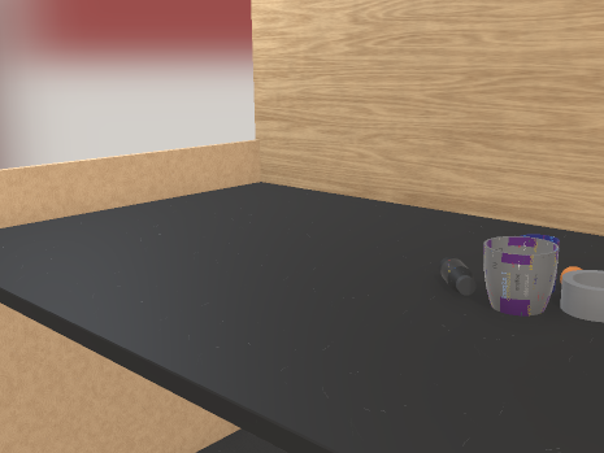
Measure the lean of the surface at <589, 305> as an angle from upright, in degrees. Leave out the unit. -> 0
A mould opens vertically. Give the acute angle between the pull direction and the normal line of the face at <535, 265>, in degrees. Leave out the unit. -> 88
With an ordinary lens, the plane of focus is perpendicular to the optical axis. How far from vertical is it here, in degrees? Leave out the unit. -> 14
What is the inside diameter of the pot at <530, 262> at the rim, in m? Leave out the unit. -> 0.105
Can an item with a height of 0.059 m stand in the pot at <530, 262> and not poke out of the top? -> Yes.
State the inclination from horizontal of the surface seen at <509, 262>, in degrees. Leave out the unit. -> 89
